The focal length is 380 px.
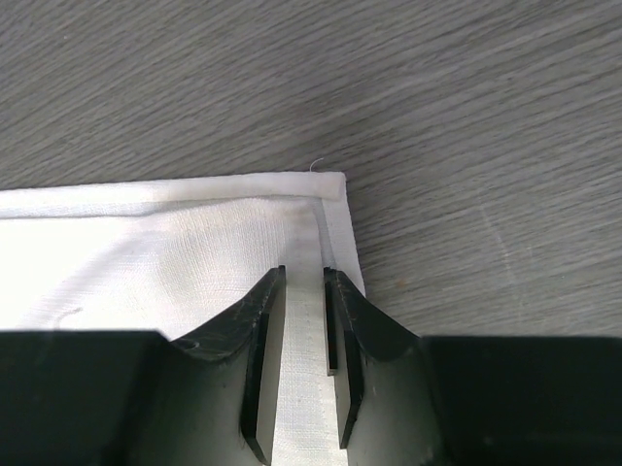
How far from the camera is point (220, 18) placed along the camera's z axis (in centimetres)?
14.2

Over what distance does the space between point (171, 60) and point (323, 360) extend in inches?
5.38

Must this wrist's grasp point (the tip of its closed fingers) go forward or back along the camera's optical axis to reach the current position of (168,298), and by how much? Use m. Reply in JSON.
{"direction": "forward", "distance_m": 0.020}

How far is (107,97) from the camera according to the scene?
159mm

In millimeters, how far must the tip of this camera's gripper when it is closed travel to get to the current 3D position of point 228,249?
35

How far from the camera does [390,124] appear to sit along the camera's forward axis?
13.6cm

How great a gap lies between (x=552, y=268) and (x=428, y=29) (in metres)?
0.09

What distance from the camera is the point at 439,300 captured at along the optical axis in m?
0.14

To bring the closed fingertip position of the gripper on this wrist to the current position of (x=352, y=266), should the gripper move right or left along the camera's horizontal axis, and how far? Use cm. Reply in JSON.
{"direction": "right", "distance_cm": 1.8}

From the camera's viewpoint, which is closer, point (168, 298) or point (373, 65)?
point (373, 65)

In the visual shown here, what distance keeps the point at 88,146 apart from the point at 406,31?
0.455ft

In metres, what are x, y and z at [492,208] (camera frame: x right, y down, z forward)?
(0.064, -0.009, 0.135)

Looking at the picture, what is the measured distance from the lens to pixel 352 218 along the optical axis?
14.6cm

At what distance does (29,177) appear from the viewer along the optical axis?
0.576 feet

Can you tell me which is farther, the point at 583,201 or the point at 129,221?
the point at 129,221

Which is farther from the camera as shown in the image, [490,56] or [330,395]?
[330,395]

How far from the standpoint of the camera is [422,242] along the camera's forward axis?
0.467ft

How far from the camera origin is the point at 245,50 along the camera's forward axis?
14.2 centimetres

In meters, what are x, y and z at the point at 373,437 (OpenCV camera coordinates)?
(0.010, 0.034, 0.063)

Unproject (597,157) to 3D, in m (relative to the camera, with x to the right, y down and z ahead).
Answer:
(0.094, -0.025, 0.124)

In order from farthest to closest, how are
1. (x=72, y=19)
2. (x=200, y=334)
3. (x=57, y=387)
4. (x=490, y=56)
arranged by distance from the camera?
(x=72, y=19) → (x=490, y=56) → (x=200, y=334) → (x=57, y=387)

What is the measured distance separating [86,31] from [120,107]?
1.30 inches

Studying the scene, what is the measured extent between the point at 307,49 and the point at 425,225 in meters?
0.08

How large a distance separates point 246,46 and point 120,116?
0.206 feet

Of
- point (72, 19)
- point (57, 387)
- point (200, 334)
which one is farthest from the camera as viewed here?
point (72, 19)

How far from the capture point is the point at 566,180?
5.03 inches

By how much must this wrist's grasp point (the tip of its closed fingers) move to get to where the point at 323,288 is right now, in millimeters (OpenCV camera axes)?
(7, 5, 4)
